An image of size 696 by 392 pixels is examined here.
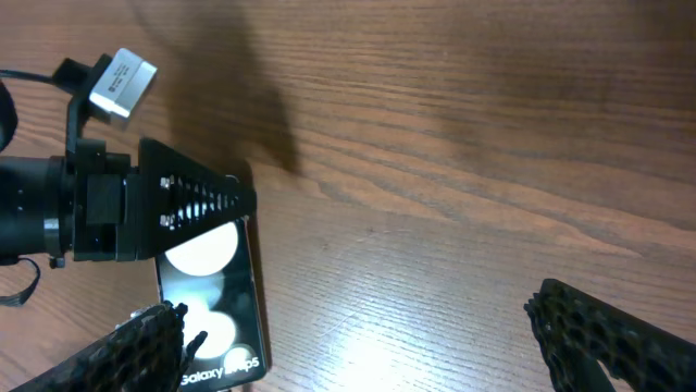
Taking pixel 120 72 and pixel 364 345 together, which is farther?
pixel 364 345

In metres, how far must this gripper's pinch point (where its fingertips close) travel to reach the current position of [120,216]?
0.152

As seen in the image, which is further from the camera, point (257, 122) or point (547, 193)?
point (257, 122)

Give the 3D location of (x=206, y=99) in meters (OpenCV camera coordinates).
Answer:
(-0.128, -0.087, 0.325)

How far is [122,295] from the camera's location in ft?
1.130

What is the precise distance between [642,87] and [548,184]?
0.077 meters

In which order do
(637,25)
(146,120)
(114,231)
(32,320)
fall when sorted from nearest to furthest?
(114,231)
(637,25)
(146,120)
(32,320)

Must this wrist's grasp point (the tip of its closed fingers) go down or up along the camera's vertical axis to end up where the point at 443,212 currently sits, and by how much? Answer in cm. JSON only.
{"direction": "up", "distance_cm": 2.2}

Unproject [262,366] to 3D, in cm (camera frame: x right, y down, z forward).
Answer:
(-6.6, 13.9, 28.4)

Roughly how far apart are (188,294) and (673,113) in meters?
0.369

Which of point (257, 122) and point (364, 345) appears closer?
point (364, 345)

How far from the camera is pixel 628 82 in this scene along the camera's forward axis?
0.213 meters

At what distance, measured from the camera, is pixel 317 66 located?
287mm

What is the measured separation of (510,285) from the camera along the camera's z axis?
0.227 meters

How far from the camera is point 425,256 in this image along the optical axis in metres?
0.247

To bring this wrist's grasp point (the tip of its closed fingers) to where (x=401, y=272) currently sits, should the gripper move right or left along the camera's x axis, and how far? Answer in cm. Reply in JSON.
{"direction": "right", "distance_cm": 4.1}

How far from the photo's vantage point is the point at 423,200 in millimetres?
250

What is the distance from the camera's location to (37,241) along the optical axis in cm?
18.9

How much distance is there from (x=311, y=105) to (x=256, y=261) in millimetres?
137

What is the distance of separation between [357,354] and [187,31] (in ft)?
1.081

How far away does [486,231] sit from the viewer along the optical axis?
235 mm

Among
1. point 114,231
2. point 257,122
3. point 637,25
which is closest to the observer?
point 114,231

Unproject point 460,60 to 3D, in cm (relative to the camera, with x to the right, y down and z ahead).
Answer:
(8.2, -9.4, 24.8)

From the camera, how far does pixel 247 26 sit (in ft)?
1.033

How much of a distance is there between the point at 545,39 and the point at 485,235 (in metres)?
0.135

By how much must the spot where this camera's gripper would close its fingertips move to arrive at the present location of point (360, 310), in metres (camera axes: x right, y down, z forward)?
(0.012, 0.051, 0.166)

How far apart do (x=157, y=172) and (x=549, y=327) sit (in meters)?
0.194
